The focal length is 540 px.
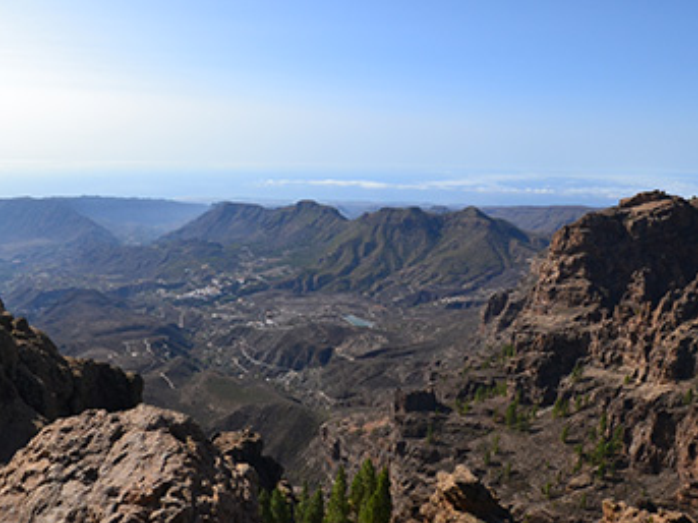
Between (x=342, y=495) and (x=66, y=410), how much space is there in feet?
121

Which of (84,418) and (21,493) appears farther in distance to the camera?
(84,418)

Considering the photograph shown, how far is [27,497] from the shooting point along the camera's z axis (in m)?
13.5

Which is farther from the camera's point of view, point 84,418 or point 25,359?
point 25,359

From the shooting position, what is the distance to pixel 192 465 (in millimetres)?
14699

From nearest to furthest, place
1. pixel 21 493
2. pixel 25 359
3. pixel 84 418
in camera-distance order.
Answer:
pixel 21 493
pixel 84 418
pixel 25 359

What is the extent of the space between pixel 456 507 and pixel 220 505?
164ft

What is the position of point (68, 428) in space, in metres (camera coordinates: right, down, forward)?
(-9.04, 5.38, 16.40)

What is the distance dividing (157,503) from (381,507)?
46.7 metres

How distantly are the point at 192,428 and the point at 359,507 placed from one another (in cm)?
5606

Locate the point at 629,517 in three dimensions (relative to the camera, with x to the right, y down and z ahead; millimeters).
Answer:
(23613, 22224, 54737)

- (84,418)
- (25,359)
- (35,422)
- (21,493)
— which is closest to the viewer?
(21,493)

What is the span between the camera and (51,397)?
3708 cm

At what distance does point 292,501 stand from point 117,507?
227 feet

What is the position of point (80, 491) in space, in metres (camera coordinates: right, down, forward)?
(-7.07, 6.03, 13.55)

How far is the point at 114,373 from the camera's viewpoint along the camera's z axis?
56854mm

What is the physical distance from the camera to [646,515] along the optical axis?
54.9m

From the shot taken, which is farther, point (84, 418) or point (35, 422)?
point (35, 422)

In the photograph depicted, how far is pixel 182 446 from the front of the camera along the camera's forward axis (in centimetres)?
1520

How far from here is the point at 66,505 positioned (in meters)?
13.1

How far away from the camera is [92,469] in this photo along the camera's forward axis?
47.6ft

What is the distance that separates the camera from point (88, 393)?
4795 centimetres

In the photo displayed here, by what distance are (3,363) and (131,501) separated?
26.8 metres
